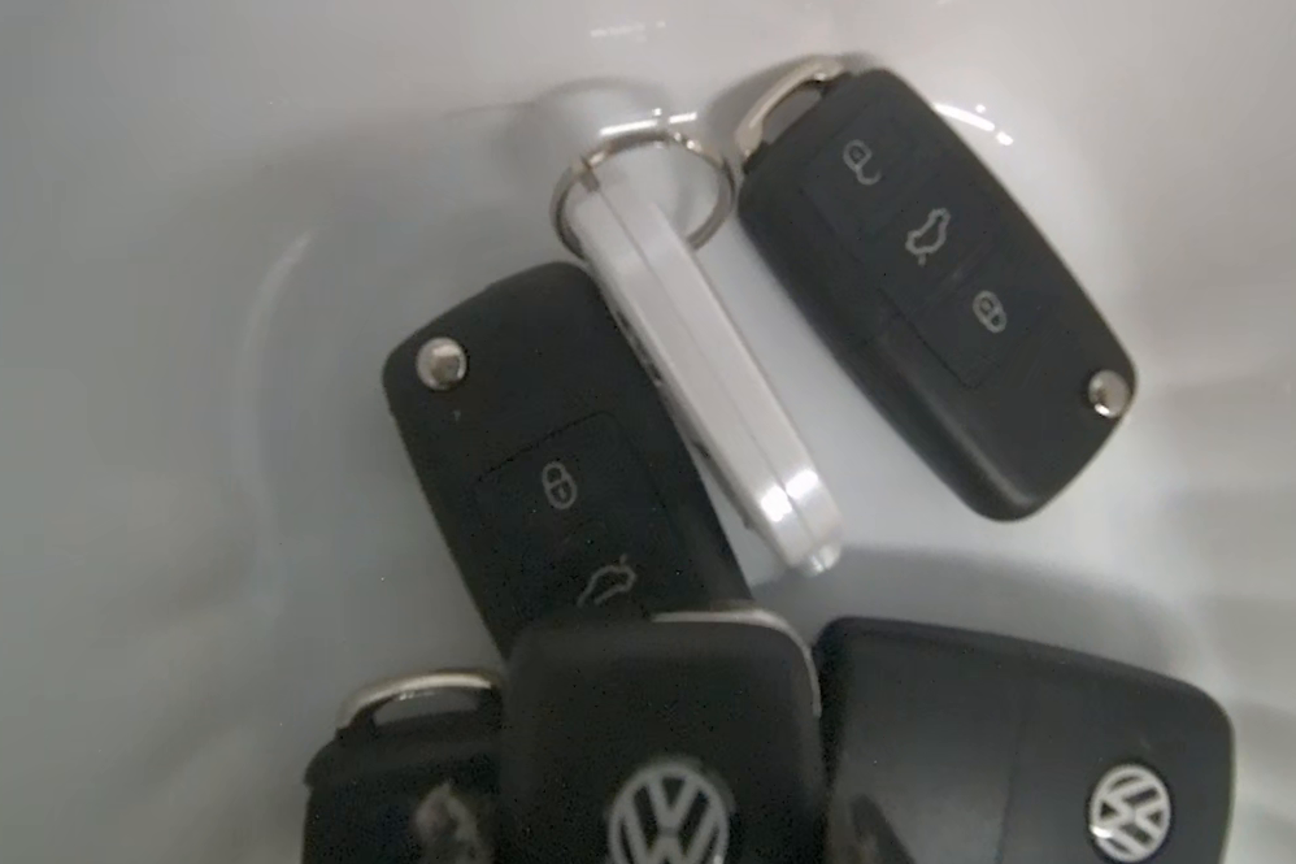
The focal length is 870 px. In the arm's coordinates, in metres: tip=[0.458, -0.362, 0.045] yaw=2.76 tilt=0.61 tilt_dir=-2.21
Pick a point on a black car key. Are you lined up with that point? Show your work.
Black car key: pixel (661, 838)
Where the gripper would land, going straight down: (658, 838)
Gap right in the image ≈ -0.002 m
Gap up in the image ≈ 0.005 m
Image right, in the arm's axes = (cos(yaw), sin(yaw)) = (cos(2.76), sin(2.76)) = (-0.928, 0.372)
Image up, in the arm's axes = (-sin(yaw), cos(yaw)) = (-0.372, -0.928)
Move = gap right × image right + gap up × image up = -0.002 × (-0.928, 0.372) + 0.005 × (-0.372, -0.928) = (0.000, -0.005) m
Target = tip + move = (0.458, -0.362) + (0.000, -0.005) = (0.458, -0.367) m
Length of the move = √(0.000² + (-0.005)²) = 0.005 m
Lined up (within 0.02 m)? 0.005 < 0.02, so yes
